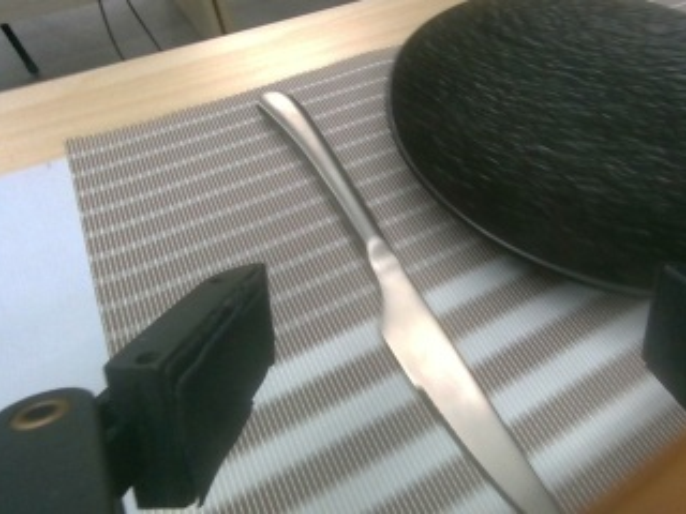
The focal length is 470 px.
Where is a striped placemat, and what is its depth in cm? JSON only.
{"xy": [196, 204], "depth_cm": 20.0}
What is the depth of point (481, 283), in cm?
18.3
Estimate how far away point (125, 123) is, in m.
0.25
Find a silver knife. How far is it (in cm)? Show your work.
Pixel: (421, 322)
Opposite edges: (380, 322), (421, 296)
Apparent size = sqrt((421 - 380)^2 + (322 - 296)^2) = 49 px
Actual size ≈ 1.9 cm
Distance = focal length * actual size / apparent size = 470 * 1.9 / 49 = 18.2 cm
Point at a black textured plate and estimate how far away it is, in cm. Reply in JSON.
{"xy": [627, 140], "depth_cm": 21.7}
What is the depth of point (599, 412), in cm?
15.6
